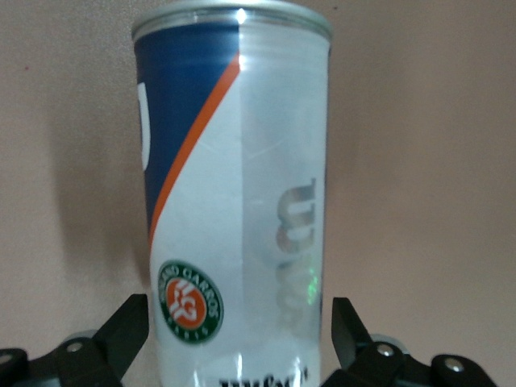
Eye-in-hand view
Q: Depth to the can at (x=234, y=72), please. [cm] Round it.
A: approximately 9cm
Q: On the wrist camera, does the arm need to shift up or down to be pointed dead at the can at (x=234, y=72)?
A: up
